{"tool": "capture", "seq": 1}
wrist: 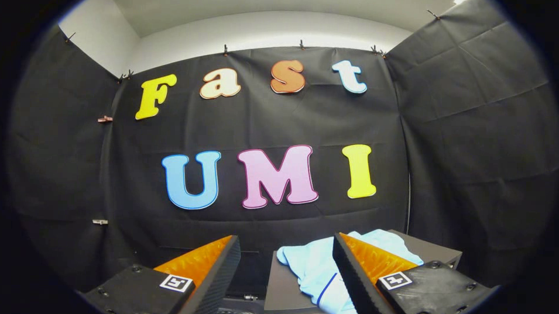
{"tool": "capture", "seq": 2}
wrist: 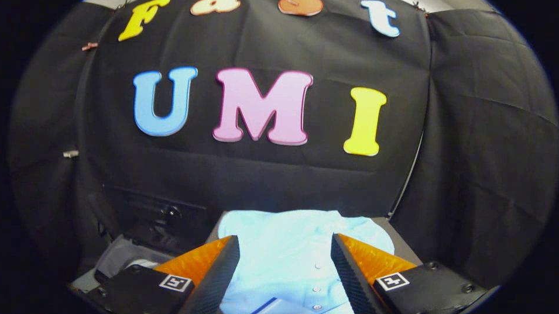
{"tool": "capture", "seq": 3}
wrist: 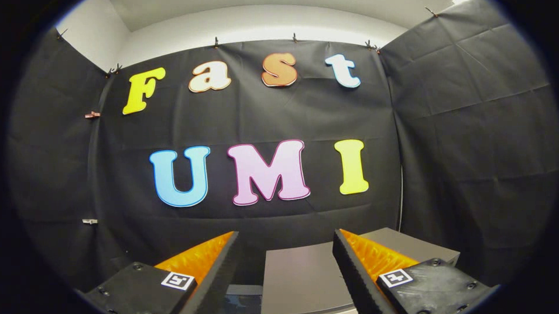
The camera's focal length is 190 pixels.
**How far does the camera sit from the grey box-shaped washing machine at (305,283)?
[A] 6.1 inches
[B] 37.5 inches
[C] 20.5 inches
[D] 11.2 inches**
D

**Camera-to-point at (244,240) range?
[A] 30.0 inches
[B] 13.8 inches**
A

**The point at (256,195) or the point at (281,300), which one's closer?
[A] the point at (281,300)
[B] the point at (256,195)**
A

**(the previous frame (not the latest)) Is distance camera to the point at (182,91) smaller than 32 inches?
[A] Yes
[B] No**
A

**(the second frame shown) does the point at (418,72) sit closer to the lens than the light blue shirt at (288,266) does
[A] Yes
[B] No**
B

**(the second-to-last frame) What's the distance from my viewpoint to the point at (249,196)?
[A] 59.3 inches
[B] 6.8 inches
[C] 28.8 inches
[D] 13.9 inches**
C

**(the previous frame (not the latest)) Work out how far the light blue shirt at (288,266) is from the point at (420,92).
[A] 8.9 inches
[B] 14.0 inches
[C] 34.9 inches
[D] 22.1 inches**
C

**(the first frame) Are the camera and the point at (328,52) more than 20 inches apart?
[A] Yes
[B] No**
A

